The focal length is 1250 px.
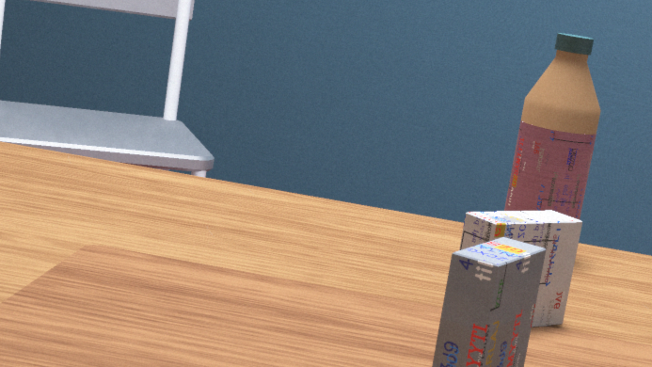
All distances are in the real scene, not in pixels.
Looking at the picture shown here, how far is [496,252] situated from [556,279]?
18.9 centimetres

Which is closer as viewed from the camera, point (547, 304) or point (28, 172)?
point (547, 304)

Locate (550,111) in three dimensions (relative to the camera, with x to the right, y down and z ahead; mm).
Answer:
(181, -58, 1002)

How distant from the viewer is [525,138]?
1.020m

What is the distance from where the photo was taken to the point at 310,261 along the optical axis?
925mm

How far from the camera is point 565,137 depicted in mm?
1002

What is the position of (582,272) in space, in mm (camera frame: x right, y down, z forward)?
(211, 73, 1020)

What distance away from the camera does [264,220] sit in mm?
1030

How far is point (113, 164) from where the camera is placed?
1.161 m

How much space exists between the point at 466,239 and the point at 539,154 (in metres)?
0.221

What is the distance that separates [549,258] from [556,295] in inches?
1.21

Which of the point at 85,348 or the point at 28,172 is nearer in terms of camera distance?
the point at 85,348

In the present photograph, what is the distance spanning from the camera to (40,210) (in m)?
0.952

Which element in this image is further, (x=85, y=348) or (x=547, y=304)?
(x=547, y=304)

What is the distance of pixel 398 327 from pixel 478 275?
0.158 metres

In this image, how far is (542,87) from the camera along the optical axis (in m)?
1.013

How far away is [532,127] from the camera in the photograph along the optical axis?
1.013 meters

